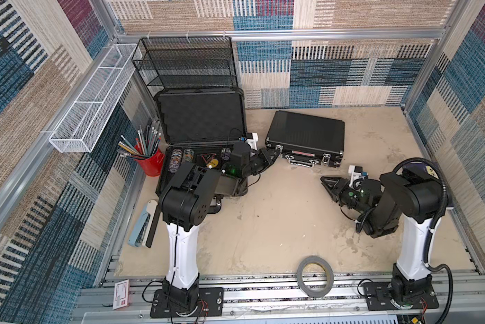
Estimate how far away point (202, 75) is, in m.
1.119
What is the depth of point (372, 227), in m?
0.764
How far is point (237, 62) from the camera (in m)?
1.082
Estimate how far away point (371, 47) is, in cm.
103.5
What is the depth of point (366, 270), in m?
0.803
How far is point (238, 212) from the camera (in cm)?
92.2
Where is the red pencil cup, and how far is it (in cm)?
(152, 164), 94.7 cm
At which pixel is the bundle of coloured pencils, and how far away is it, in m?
(143, 146), 0.977 m
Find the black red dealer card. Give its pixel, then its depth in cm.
(207, 157), 104.4 cm
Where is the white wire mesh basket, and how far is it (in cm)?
(80, 130), 71.4 cm
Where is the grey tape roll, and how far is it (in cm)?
(312, 259), 79.6 cm
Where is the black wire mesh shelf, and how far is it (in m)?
(169, 63), 1.069 m
